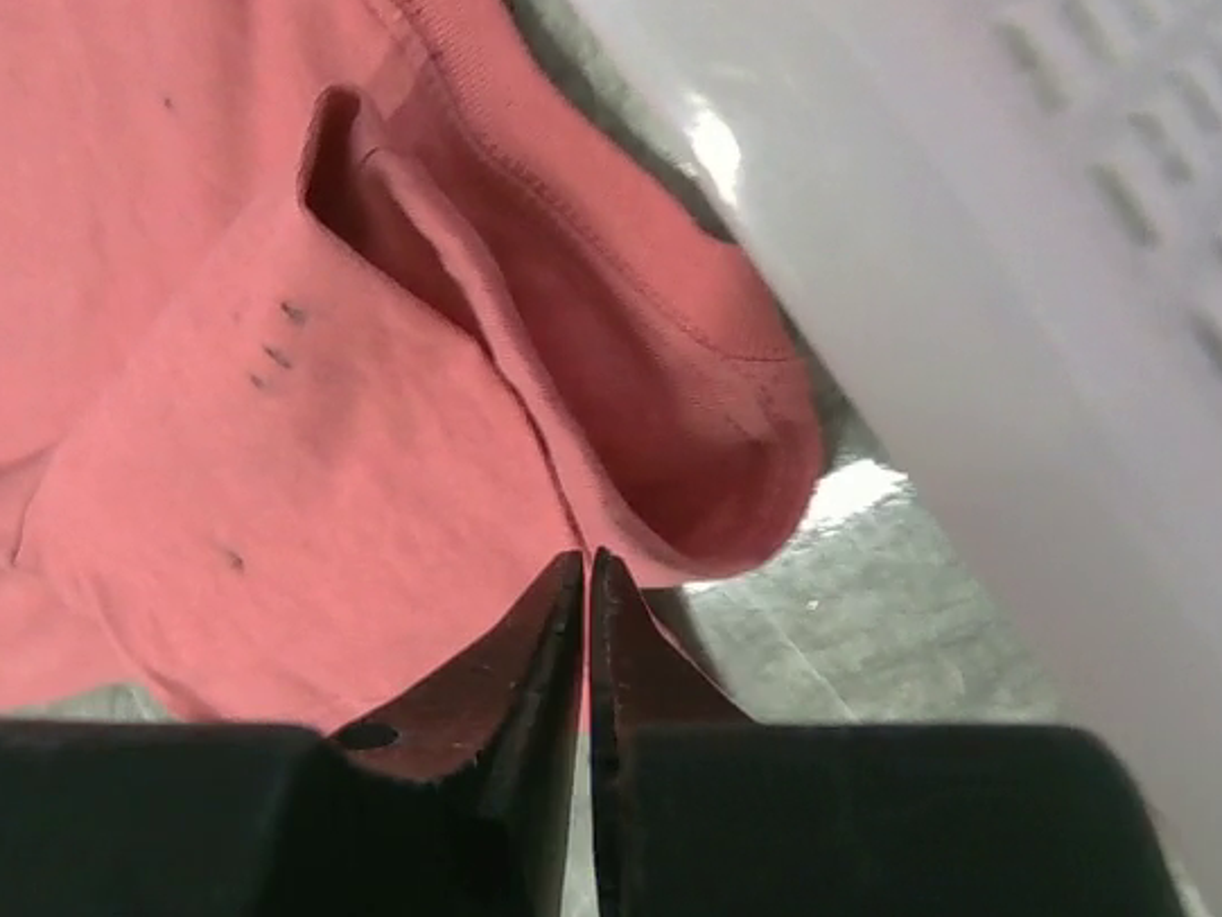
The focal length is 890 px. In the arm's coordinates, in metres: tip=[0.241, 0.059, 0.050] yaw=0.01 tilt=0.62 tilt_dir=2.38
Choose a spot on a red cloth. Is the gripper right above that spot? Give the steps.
Red cloth: pixel (251, 400)
Where the gripper would land: (663, 500)
Error right in the image ≈ -0.092 m
Error up in the image ≈ 0.010 m
Image right, in the arm's axes = (cos(yaw), sin(yaw)) = (cos(0.01), sin(0.01)) = (1.000, 0.010)
Image up, in the arm's axes = (-sin(yaw), cos(yaw)) = (-0.010, 1.000)
Move = error right * image right + error up * image up = -0.092 * (1.000, 0.010) + 0.010 * (-0.010, 1.000) = (-0.092, 0.009) m
New position = tip + move = (0.241, 0.059) + (-0.092, 0.009) = (0.149, 0.068) m
Distance to move = sqrt((-0.092)^2 + 0.009^2) = 0.092 m
Lined up (within 0.02 m)? 0.092 >= 0.02, so no
